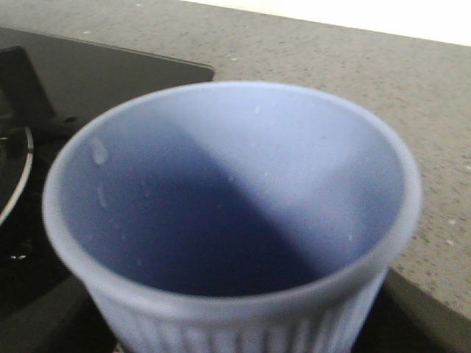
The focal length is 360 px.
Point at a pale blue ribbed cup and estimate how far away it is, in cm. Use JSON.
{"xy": [228, 217], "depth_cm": 12.4}
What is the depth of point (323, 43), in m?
0.317
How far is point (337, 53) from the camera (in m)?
0.308
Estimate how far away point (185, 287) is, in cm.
12.4
